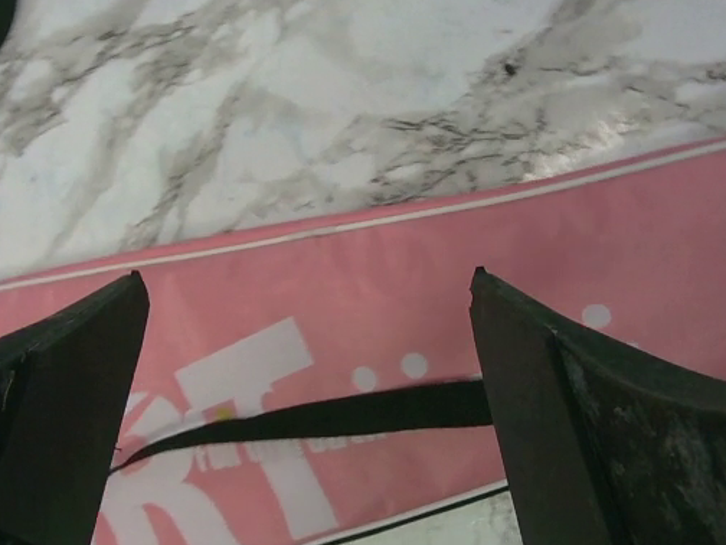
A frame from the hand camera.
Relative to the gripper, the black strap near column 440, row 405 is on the right.
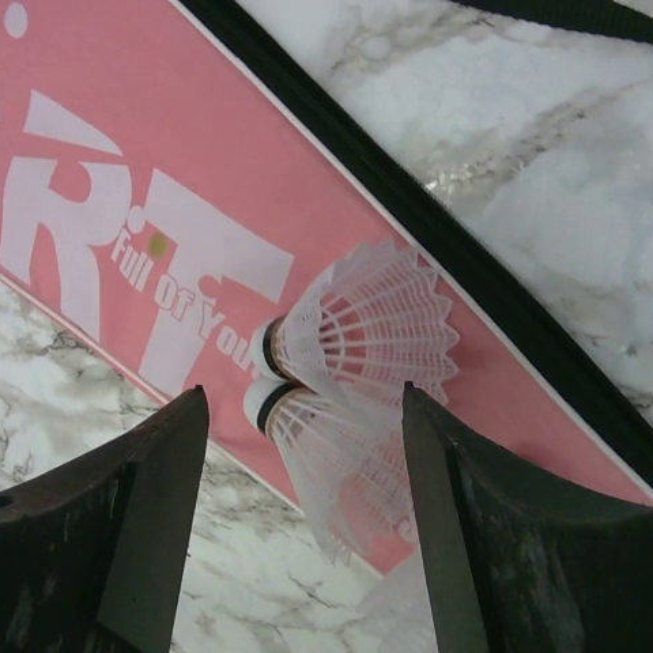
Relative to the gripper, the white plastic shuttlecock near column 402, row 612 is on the right.
